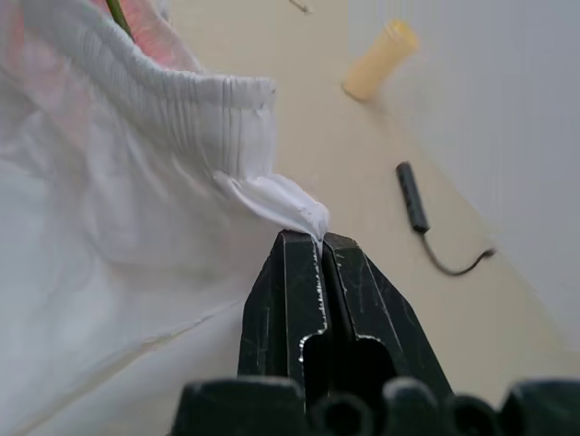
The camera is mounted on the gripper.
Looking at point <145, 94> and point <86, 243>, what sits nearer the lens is point <145, 94>.
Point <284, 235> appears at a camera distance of 82mm.
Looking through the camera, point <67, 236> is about 199mm away.
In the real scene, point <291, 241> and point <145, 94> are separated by 59mm, point to point.
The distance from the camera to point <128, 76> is 103mm.
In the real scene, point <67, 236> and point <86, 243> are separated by 12mm, point to point.
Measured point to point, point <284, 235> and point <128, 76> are 67mm apart.
